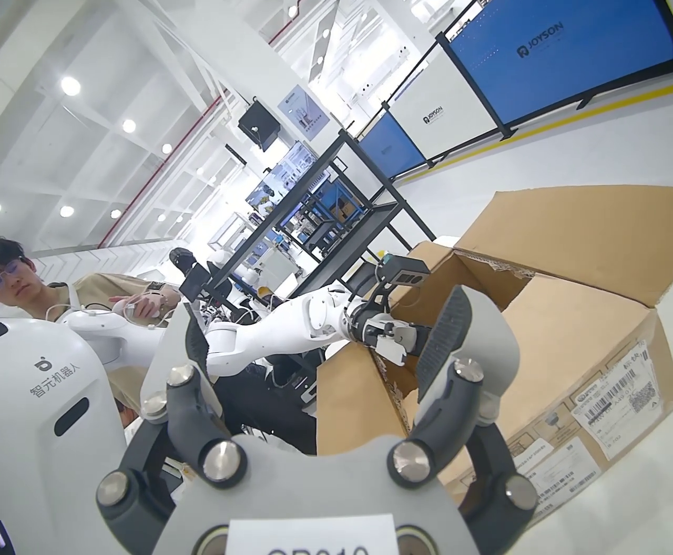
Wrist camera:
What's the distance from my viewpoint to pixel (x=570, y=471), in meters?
0.220 m.
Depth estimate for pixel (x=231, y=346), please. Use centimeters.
55.9 cm.
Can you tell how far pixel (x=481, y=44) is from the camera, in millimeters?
1918 mm.
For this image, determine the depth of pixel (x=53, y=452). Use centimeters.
30.2 cm.
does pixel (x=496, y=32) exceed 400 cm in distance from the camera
Nope.
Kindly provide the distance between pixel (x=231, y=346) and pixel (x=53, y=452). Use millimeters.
301 mm.
